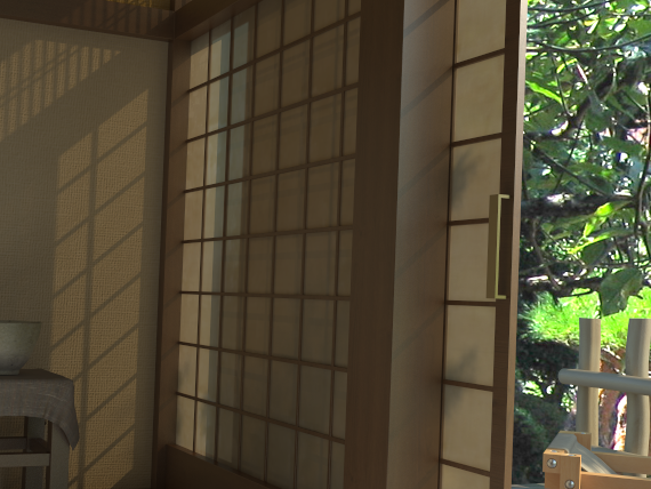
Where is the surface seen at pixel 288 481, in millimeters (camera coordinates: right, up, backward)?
(-143, -913, -3880)

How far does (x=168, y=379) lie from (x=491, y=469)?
2.30 metres

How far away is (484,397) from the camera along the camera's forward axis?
307 centimetres

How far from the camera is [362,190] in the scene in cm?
335

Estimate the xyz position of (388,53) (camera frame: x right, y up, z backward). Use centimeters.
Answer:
(20, 60, -326)

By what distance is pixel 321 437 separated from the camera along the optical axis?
12.0ft

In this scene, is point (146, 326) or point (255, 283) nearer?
point (255, 283)

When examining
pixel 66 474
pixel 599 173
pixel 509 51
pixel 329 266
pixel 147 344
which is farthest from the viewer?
pixel 599 173

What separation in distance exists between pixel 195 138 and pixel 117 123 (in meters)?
0.40

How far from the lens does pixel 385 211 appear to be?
3.22 m

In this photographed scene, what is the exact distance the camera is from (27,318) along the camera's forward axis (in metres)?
4.67

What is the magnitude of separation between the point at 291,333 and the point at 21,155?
169cm

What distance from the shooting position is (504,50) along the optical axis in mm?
3078

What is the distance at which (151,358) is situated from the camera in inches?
195

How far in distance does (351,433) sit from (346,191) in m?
0.86

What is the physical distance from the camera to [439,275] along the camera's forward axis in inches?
128

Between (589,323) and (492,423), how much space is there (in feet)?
11.6

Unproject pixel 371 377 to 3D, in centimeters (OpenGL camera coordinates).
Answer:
(15, -42, -323)

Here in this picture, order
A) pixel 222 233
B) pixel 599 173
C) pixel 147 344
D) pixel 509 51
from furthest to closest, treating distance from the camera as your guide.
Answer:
pixel 599 173, pixel 147 344, pixel 222 233, pixel 509 51

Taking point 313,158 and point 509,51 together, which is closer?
point 509,51

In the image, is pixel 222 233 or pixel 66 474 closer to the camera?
pixel 66 474

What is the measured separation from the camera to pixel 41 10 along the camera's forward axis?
4.68m

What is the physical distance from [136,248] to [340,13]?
178 cm
